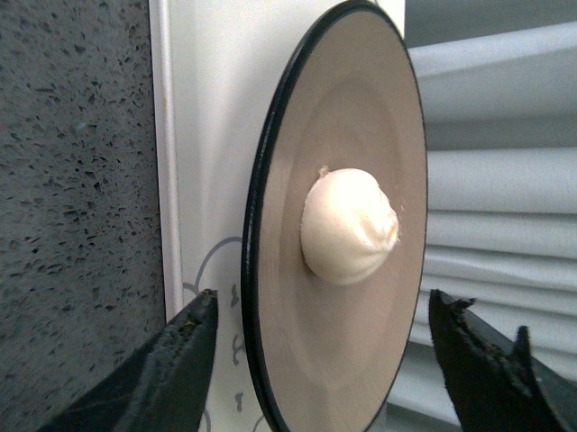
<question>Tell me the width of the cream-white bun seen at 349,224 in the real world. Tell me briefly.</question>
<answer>0.047 meters</answer>
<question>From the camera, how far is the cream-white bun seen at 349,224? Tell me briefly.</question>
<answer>Estimated at 0.161 meters.</answer>
